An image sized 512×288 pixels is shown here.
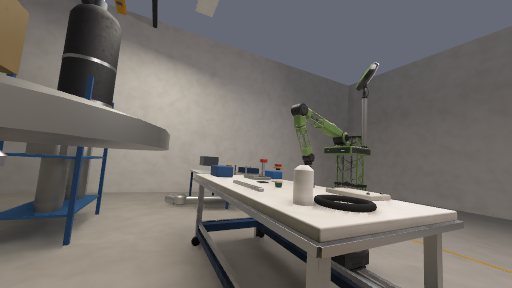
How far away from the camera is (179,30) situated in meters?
6.37

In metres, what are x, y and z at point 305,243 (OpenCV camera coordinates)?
(0.162, 0.325, 0.645)

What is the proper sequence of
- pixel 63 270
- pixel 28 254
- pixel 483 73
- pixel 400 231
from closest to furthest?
1. pixel 400 231
2. pixel 63 270
3. pixel 28 254
4. pixel 483 73

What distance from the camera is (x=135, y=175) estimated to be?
5.60m

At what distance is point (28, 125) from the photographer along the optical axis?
0.10m

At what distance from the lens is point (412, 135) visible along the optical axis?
23.705 feet

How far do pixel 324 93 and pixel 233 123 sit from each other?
4.78 m

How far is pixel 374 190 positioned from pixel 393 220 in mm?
8811

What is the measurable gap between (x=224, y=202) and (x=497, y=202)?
286.21 inches

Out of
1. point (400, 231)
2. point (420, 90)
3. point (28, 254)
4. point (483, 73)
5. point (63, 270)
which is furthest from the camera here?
point (420, 90)

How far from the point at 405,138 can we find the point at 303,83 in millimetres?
4462

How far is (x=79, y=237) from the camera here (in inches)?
94.77

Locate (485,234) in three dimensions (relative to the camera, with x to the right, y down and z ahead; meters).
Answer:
(4.222, 1.665, 3.631)

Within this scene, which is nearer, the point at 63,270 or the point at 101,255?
the point at 63,270

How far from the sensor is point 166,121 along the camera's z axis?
6.04 metres

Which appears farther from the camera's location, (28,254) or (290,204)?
(28,254)

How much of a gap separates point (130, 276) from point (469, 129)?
8728mm

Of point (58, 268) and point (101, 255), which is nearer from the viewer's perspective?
point (58, 268)

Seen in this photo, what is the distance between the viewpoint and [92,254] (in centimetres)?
202.6

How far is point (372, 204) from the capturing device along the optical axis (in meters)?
0.92

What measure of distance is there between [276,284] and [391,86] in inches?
355.94

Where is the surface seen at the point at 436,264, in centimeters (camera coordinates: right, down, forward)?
(95.2, 63.5, 104.1)

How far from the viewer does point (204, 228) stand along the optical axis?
2251mm
